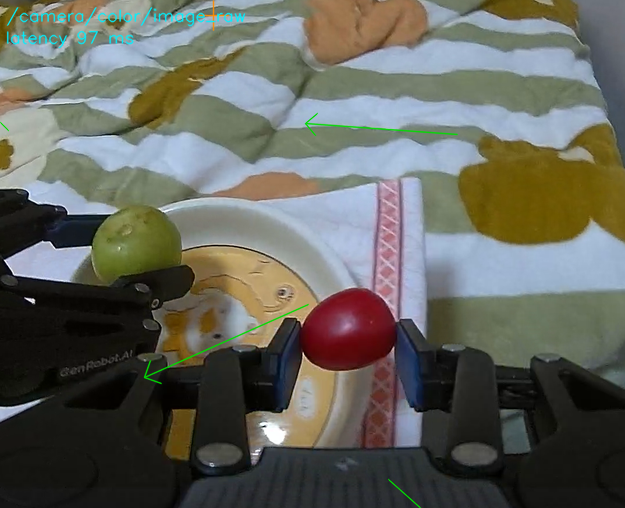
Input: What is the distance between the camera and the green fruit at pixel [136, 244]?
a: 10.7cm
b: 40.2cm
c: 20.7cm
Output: c
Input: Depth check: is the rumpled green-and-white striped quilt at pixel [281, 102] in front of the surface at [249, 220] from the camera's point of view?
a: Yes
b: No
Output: b
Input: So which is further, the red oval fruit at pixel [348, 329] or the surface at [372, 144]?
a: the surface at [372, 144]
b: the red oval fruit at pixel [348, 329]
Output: a
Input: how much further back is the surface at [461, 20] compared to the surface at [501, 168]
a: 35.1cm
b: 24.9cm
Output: b
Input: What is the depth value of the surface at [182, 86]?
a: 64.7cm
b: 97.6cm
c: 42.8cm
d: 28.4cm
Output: a
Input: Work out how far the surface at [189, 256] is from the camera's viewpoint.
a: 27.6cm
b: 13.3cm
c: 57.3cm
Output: a
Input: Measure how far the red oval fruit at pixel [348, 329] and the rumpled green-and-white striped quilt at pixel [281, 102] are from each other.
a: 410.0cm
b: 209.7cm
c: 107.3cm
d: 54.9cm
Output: d
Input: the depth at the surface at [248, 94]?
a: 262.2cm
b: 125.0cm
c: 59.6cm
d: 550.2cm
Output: c
